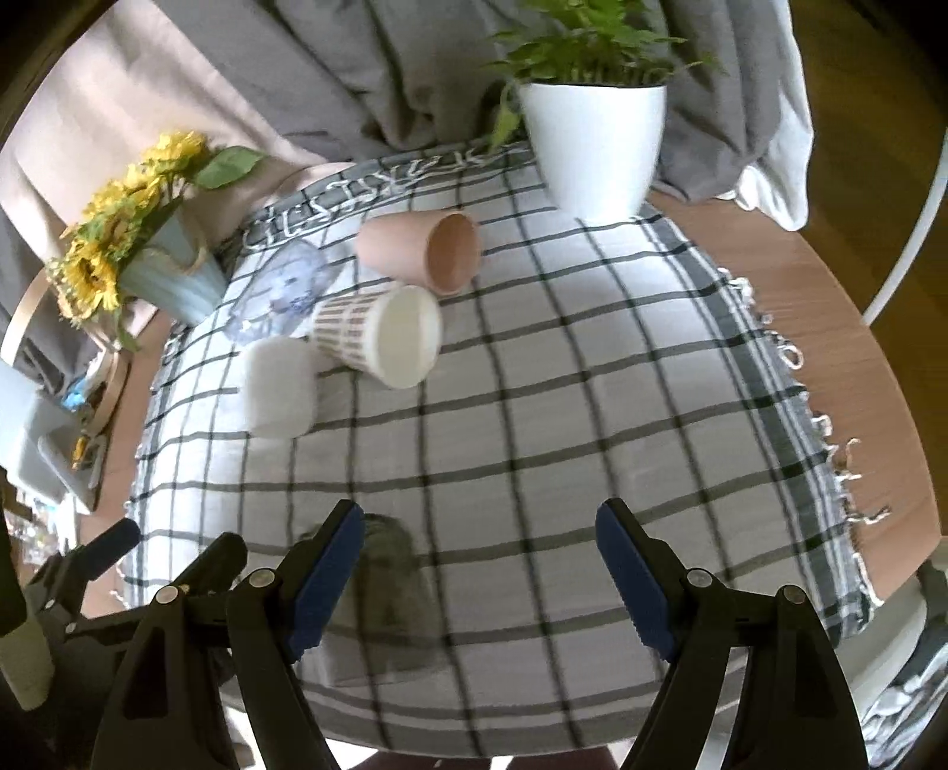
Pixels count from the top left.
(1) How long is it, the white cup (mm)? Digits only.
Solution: 91
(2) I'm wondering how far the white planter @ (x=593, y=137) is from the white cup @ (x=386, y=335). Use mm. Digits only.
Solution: 236
